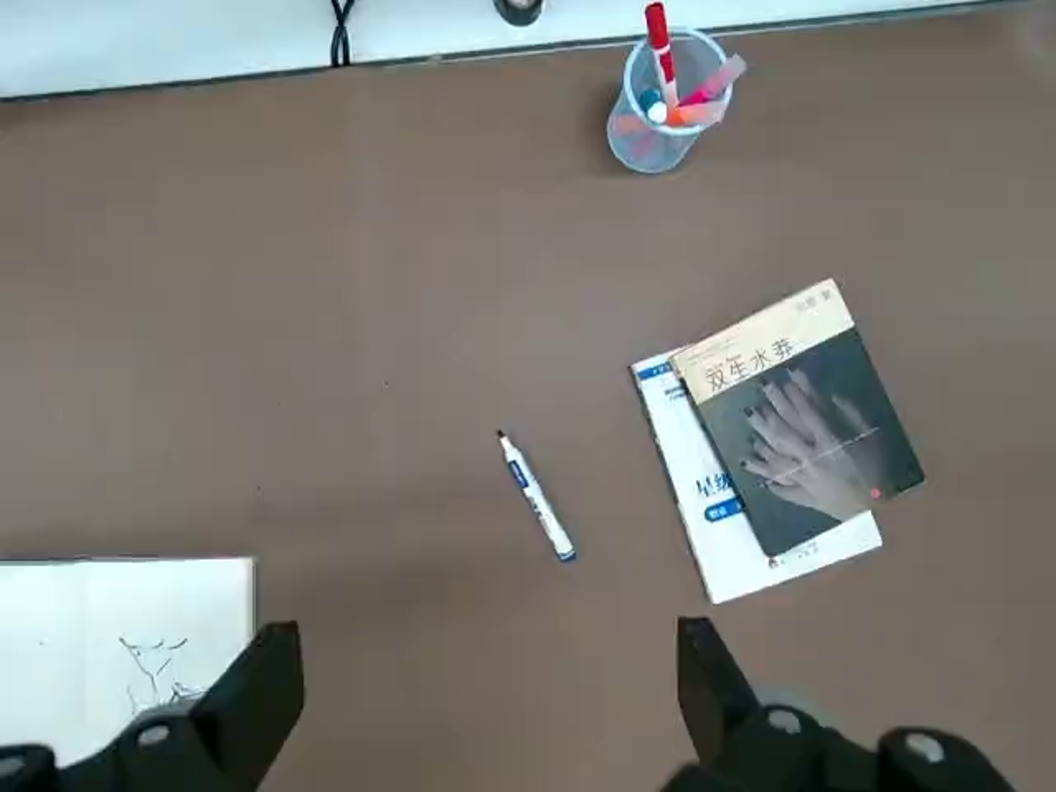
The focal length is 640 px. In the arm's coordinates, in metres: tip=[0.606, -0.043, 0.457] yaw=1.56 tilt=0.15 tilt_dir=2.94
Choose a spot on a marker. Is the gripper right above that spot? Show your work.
Marker: at (525, 479)
Where the gripper would land: (510, 470)
Error right in the image ≈ 0.015 m
Error up in the image ≈ -0.007 m
Image right, in the arm's axes = (cos(yaw), sin(yaw)) = (cos(1.56), sin(1.56)) = (0.011, 1.000)
Image up, in the arm's axes = (-sin(yaw), cos(yaw)) = (-1.000, 0.011)
Move = error right × image right + error up × image up = 0.015 × (0.011, 1.000) + (-0.007) × (-1.000, 0.011) = (0.007, 0.015) m
Goal = tip + move = (0.606, -0.043) + (0.007, 0.015) = (0.613, -0.028) m
Length of the move = √(0.007² + 0.015²) = 0.017 m
Lined up (within 0.02 m)? 0.017 < 0.02, so yes
